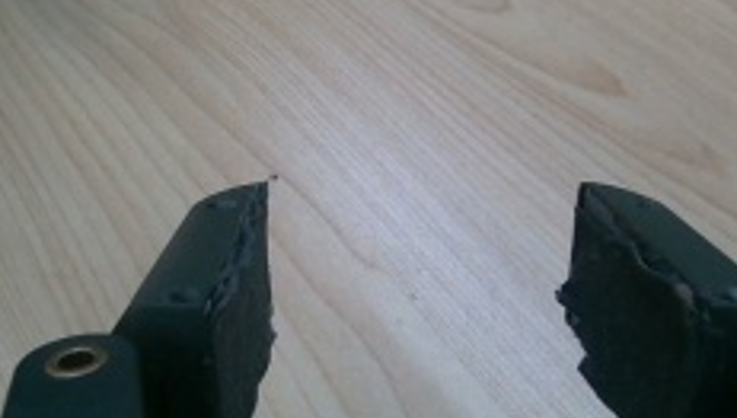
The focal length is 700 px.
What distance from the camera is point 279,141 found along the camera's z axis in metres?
0.220

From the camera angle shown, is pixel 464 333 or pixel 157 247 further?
pixel 157 247

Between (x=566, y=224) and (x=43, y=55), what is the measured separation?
19.5 cm

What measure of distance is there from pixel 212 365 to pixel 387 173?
0.141 m

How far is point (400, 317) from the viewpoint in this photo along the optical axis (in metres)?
0.186

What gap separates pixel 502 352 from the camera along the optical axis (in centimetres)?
17.8

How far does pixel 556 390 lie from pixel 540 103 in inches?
3.48

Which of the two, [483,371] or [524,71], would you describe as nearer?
[483,371]

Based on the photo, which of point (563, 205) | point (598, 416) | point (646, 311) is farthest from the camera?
point (563, 205)

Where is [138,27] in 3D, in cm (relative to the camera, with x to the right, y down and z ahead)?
(-8.5, -6.7, 25.5)

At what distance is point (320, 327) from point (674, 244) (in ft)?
0.391

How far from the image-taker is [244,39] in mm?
244

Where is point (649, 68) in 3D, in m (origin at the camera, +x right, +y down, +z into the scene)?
(0.087, -0.044, 0.215)

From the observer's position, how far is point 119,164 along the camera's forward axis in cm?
22.4

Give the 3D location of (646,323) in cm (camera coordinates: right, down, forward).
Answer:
(3.2, 1.3, 8.1)

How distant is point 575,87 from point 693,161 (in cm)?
4.1

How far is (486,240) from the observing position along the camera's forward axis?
0.194 metres

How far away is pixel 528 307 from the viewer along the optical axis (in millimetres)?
182

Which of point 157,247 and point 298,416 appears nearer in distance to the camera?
point 298,416

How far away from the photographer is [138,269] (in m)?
0.204

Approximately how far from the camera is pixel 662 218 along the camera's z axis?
0.089m

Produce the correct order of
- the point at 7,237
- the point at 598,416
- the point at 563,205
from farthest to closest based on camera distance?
the point at 7,237
the point at 563,205
the point at 598,416

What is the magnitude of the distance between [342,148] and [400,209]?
2.9 cm
